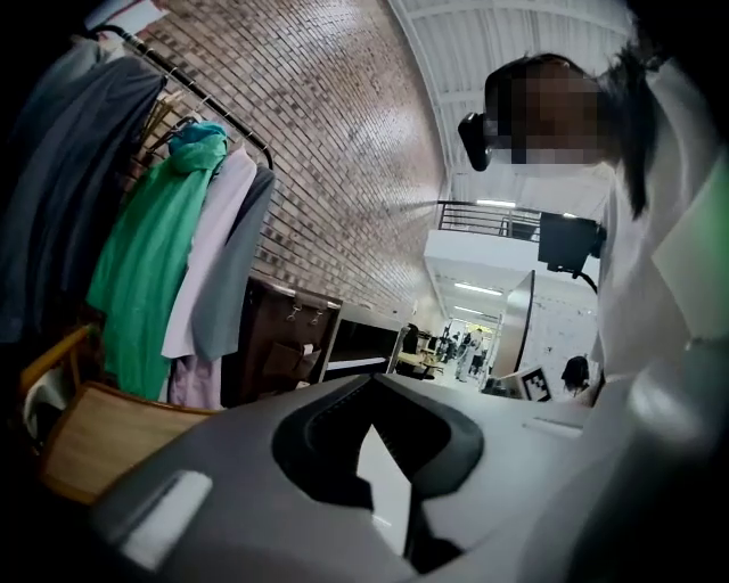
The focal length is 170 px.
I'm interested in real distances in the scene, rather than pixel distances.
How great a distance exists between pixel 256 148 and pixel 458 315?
5.693 m

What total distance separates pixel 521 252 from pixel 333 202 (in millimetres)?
3109

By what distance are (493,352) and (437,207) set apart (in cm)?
324.3

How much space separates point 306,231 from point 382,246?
97.6 cm

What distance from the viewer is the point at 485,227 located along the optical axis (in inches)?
117.18

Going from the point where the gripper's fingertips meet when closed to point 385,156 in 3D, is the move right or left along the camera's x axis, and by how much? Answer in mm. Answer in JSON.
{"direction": "right", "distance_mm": 187}

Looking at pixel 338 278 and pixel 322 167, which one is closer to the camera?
pixel 322 167

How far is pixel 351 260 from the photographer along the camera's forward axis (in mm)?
1436

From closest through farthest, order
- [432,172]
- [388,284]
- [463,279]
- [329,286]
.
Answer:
[329,286]
[388,284]
[432,172]
[463,279]

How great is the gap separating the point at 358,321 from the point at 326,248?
61.3cm

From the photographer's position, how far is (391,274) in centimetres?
216.1

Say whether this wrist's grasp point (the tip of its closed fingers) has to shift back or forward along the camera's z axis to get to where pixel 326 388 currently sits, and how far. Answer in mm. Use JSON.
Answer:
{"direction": "back", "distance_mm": 26}

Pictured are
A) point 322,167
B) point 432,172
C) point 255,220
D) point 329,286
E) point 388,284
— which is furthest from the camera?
point 432,172

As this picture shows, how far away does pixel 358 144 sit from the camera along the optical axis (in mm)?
1154

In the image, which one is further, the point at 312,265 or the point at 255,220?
the point at 312,265

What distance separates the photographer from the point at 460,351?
4.502 metres

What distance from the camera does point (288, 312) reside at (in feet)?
1.770

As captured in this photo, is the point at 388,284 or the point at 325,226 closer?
the point at 325,226

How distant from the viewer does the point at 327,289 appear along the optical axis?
1.265 m

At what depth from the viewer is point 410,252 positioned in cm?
255.7

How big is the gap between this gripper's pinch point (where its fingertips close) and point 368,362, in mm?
1034

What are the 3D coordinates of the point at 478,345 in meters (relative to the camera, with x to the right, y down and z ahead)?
(3.188, 1.557, 4.270)

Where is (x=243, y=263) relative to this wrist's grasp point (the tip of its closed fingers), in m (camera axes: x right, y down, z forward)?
(-0.304, -0.119, 0.250)

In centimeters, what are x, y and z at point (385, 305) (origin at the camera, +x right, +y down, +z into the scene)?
(24.6, 19.2, 220.5)

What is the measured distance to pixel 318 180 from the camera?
968 mm

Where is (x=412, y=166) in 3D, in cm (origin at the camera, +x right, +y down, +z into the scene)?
(64.9, -174.4, 206.9)

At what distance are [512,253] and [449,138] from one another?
3121mm
